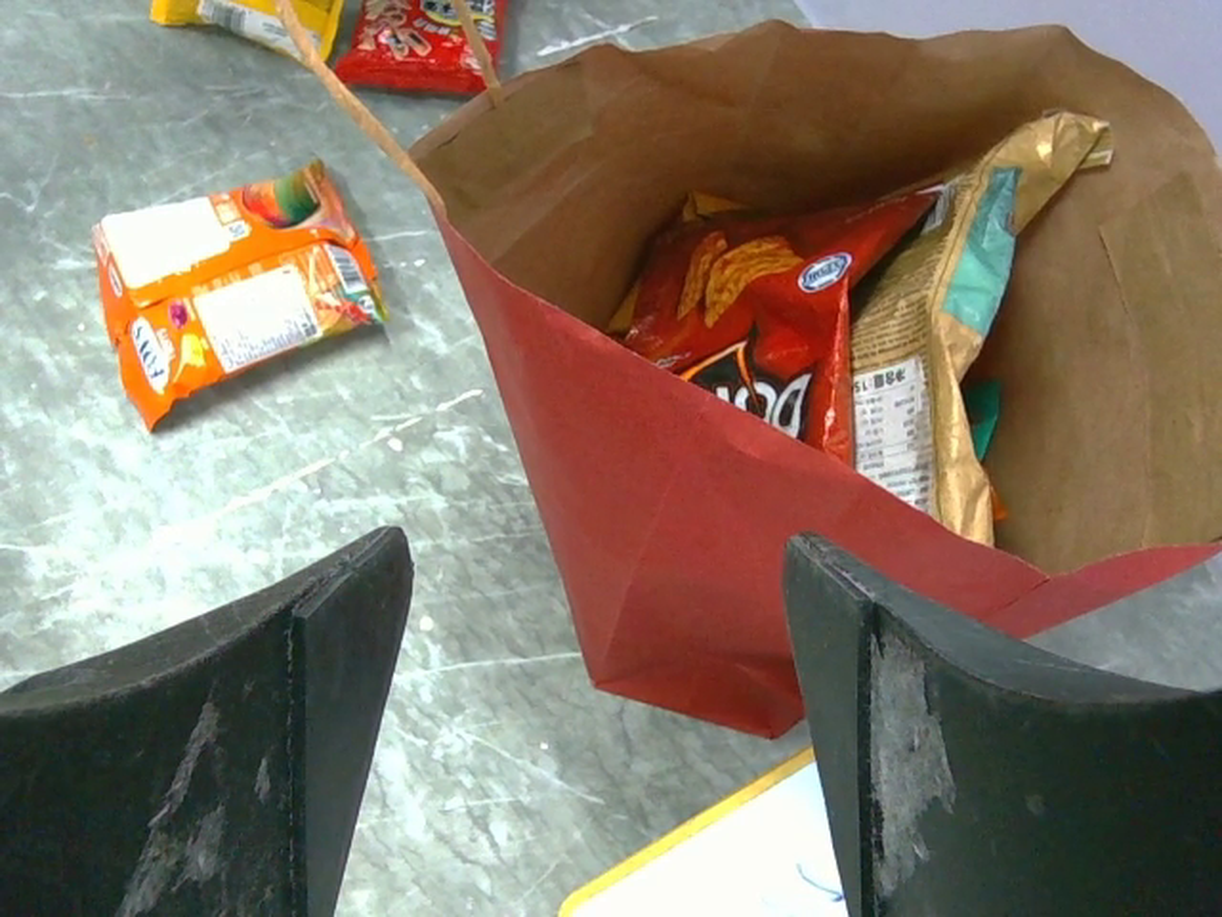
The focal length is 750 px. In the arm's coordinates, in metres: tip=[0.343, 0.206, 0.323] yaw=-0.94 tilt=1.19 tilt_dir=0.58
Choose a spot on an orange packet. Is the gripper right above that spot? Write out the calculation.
Orange packet: at (226, 281)
Spot straight below the gripper: (551, 639)
Error right in the picture ≈ -0.203 m
Error up in the picture ≈ 0.204 m
Picture right, in the arm's axes = (cos(yaw), sin(yaw)) = (cos(-0.94), sin(-0.94)) = (0.590, -0.808)
Picture up, in the arm's axes = (-sin(yaw), cos(yaw)) = (0.808, 0.590)
Move = error right × picture right + error up × picture up = -0.203 × (0.590, -0.808) + 0.204 × (0.808, 0.590) = (0.045, 0.284) m
Target = tip + move = (0.343, 0.206) + (0.045, 0.284) = (0.388, 0.490) m
Distance to move = √(0.045² + 0.284²) = 0.288 m
Lined up (within 0.02 m)? 0.288 ≥ 0.02, so no
